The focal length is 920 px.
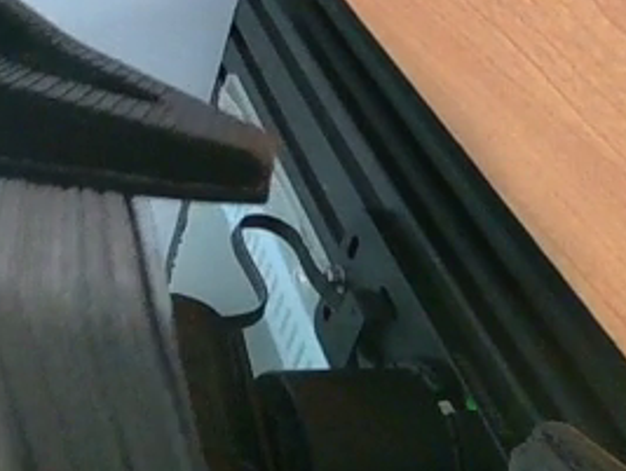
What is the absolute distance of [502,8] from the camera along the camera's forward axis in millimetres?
302

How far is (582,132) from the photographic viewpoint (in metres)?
0.269

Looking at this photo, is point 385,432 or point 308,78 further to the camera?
point 308,78

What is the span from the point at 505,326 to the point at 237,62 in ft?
0.896

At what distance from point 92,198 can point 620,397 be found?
0.212m

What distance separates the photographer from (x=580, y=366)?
0.938 ft

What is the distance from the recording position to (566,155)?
10.84 inches

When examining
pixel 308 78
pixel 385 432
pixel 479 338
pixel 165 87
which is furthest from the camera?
pixel 308 78

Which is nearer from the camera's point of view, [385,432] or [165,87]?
[165,87]

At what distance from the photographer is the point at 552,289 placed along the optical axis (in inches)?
11.66

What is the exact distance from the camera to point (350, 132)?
0.403 m

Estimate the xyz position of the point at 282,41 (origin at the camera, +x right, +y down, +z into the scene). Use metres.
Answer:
(-0.016, -0.103, 0.481)

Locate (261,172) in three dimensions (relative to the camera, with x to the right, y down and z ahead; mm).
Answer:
(-6, -7, 104)

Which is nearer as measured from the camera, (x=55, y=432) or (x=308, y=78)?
(x=55, y=432)

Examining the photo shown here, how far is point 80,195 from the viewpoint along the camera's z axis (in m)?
0.092

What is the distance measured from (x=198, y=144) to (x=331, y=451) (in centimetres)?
19.8

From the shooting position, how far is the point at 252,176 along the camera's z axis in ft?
0.338

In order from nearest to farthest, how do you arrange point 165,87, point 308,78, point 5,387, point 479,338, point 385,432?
point 5,387, point 165,87, point 385,432, point 479,338, point 308,78

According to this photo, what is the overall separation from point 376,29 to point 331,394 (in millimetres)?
157

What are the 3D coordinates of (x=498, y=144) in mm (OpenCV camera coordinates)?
(58, -30, 303)

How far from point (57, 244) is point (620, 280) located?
20.5 cm

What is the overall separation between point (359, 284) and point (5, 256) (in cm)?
30.5

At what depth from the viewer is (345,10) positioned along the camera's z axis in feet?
1.458
